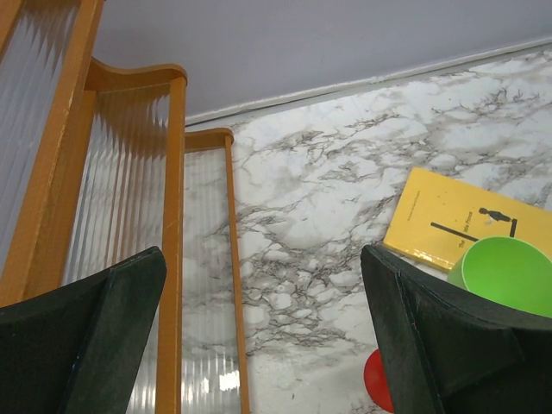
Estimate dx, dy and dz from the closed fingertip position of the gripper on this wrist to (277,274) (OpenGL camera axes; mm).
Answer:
(5, -72, -334)

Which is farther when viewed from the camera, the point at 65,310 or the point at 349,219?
the point at 349,219

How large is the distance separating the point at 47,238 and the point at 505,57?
815 mm

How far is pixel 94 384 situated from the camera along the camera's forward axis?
0.092m

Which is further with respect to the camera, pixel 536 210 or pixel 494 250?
pixel 536 210

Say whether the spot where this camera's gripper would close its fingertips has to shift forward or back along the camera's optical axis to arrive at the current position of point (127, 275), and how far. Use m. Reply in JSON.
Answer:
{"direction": "back", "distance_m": 0.037}

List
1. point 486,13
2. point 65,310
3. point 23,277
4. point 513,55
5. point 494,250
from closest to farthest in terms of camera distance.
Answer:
1. point 65,310
2. point 23,277
3. point 494,250
4. point 486,13
5. point 513,55

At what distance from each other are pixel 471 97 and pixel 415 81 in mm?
105

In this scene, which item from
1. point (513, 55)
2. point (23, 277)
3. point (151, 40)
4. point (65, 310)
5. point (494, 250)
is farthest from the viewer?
point (513, 55)

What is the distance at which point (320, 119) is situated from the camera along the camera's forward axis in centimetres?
61.9

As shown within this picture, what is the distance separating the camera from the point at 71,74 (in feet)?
0.903

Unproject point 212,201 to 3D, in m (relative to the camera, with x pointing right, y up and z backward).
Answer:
(-0.108, 0.017, -0.550)

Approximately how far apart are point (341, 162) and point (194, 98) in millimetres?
292

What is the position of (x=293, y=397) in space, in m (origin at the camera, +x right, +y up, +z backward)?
(0.018, -0.225, -0.408)

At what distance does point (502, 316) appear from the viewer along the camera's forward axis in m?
0.072

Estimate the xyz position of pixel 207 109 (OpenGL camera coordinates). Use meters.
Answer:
(-0.137, 0.196, -0.645)

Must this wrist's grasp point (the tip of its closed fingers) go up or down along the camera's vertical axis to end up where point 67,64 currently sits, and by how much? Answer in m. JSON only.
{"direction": "up", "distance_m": 0.143}

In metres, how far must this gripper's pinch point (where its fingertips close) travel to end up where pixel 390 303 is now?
0.058

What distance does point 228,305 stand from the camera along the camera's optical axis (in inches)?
18.35

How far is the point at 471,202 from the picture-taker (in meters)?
0.499

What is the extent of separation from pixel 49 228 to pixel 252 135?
43.8 centimetres

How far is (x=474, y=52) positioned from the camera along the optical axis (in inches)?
26.53

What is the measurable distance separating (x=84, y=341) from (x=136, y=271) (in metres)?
0.034

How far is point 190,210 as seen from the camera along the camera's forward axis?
544 mm

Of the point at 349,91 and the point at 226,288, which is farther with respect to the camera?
the point at 349,91

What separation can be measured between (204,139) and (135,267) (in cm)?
49.5

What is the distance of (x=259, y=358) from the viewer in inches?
16.99
